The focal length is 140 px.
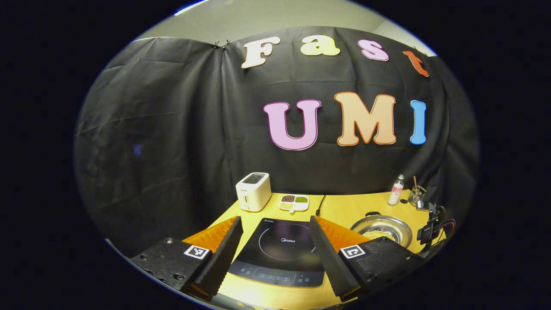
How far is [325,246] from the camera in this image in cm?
8.2

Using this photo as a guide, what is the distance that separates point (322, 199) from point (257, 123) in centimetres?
59.1

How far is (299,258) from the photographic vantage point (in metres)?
0.293

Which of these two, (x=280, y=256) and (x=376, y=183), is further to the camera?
(x=376, y=183)

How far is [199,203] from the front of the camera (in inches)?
27.25

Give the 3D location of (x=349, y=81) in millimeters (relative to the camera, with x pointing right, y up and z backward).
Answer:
(365, 433, -508)

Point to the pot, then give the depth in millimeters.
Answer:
(365, 224), 364 millimeters

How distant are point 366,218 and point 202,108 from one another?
1.007 metres

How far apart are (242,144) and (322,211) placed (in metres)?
0.603

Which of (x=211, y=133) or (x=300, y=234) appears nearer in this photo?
(x=300, y=234)

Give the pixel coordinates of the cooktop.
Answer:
(282, 252)

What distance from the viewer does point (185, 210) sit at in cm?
59.2

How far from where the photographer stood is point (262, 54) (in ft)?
1.969

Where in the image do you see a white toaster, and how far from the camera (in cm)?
(253, 191), 60.1 cm

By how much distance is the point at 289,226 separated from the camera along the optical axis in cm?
45.7

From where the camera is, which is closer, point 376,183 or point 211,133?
point 376,183

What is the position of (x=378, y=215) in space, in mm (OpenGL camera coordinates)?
(380, -243, -364)

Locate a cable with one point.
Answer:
[318, 210]

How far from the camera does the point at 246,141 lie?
78.2 cm

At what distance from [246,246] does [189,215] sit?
1.553 feet

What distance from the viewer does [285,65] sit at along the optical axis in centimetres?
58.4
